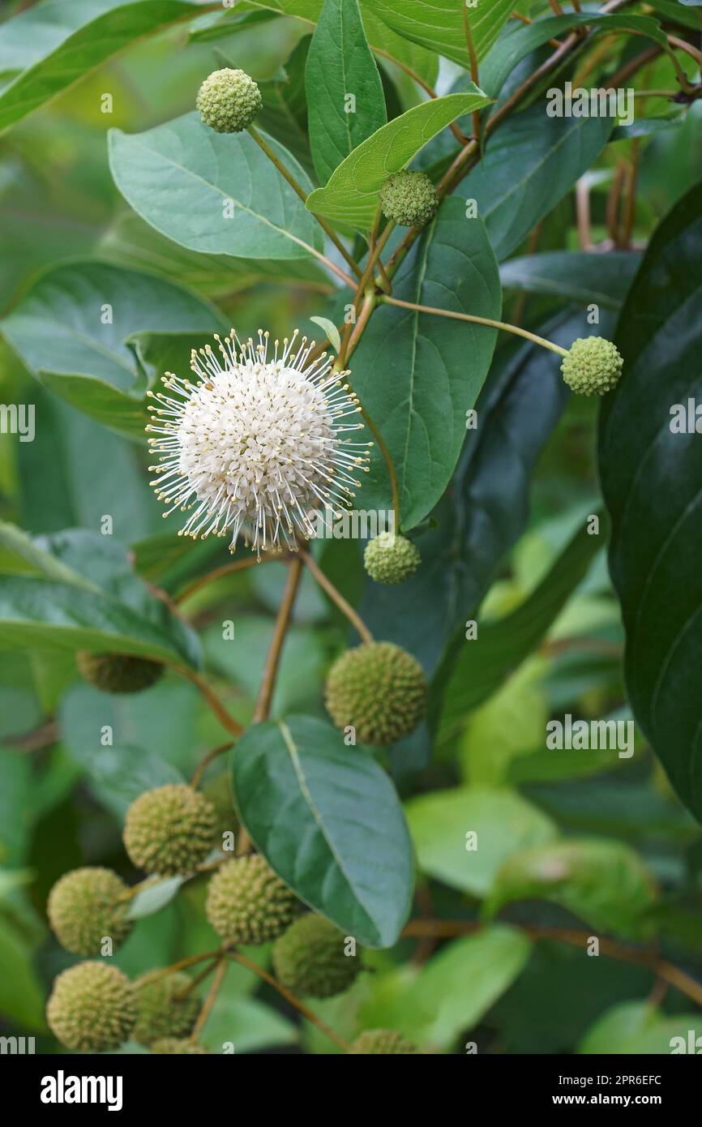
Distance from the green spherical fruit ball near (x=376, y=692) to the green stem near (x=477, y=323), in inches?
Close to 2.9 inches.
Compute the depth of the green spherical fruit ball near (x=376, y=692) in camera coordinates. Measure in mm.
Looks like 294 millimeters.
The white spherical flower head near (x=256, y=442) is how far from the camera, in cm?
Roughly 24.3 centimeters.
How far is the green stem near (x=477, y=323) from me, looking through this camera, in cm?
About 24.4 centimeters from the camera.
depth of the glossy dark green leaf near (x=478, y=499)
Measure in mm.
Estimated at 350 millimeters.
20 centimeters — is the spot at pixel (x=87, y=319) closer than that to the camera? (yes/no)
no
